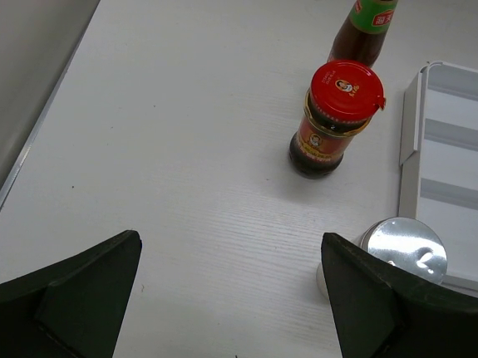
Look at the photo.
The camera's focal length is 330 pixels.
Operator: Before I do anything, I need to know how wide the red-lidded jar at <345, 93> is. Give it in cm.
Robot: Something like 5.8 centimeters.
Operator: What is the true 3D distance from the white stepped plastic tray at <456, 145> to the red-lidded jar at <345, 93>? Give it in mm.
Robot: Straight line: 231 millimeters.
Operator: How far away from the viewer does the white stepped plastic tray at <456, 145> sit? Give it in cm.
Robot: Approximately 42.0 centimeters.
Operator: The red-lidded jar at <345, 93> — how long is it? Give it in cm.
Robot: Looks like 13.5 centimeters.
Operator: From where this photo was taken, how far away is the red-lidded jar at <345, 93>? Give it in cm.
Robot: Depth: 28.7 centimeters.
